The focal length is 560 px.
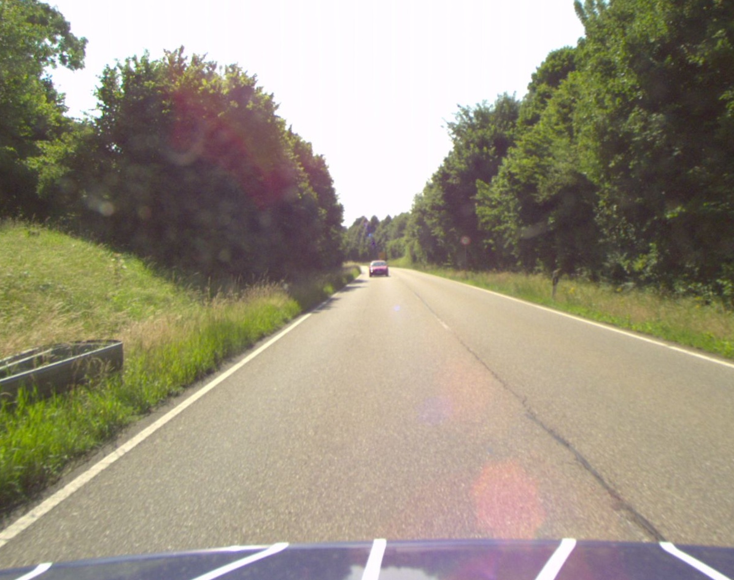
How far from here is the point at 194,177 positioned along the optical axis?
22.8 m

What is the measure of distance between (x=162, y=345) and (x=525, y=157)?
18.7 metres

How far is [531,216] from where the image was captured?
2445 cm

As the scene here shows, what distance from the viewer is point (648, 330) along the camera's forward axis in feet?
34.4

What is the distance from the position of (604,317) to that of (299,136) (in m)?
28.8

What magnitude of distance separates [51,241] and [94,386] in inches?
506

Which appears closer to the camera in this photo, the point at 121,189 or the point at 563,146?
the point at 563,146

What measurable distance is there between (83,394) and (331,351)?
16.6 feet

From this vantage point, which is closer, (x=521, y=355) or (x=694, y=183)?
(x=521, y=355)

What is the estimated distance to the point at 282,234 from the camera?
31.7 m

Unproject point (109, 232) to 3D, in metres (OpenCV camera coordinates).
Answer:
(-9.21, -2.09, 20.13)

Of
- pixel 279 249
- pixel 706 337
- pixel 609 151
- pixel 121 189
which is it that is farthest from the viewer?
pixel 279 249

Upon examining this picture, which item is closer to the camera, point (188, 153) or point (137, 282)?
point (137, 282)

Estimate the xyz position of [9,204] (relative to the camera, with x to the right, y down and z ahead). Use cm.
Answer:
(-2156, -519, 3399)

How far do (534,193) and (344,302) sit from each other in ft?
31.5

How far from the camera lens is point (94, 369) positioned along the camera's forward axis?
6071 mm

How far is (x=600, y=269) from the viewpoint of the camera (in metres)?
18.8

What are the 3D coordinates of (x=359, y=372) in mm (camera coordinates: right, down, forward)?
(-105, 1195, 8241)

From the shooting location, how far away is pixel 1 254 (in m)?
13.3

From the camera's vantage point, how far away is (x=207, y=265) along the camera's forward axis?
2104 centimetres

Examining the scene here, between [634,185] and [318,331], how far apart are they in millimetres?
10114

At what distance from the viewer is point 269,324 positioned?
12.5 meters

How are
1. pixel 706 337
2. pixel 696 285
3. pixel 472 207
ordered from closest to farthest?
pixel 706 337
pixel 696 285
pixel 472 207
